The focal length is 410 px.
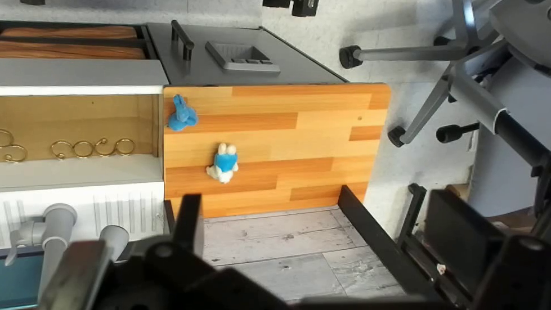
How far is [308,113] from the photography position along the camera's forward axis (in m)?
0.71

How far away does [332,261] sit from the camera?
0.69 meters

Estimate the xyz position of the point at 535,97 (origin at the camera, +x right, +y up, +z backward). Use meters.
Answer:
(0.505, 0.111, -0.841)

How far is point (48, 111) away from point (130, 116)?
131 mm

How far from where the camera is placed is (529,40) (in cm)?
76.8

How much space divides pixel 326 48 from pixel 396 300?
120.7cm

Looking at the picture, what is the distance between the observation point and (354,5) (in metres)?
1.22

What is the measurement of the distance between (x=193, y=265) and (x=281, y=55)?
2.638 ft

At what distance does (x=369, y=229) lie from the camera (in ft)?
2.43

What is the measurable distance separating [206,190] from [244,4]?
2.061 feet

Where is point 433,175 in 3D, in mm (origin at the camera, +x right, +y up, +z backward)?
(581, -76, -1568)

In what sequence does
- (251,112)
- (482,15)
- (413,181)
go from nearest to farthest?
1. (251,112)
2. (482,15)
3. (413,181)

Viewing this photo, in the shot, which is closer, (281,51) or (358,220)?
(358,220)

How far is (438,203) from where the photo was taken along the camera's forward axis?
0.510 feet

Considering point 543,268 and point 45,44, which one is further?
point 45,44

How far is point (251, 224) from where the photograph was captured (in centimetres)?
75.1

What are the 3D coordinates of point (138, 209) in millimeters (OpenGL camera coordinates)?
(-238, -95, -700)

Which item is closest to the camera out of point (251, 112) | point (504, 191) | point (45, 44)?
point (251, 112)

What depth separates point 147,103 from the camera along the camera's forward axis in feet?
2.32

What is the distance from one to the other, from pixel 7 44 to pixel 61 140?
275 mm

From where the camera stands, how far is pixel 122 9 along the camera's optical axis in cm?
104.5

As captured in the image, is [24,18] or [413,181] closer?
[24,18]

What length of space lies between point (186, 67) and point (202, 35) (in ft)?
0.97
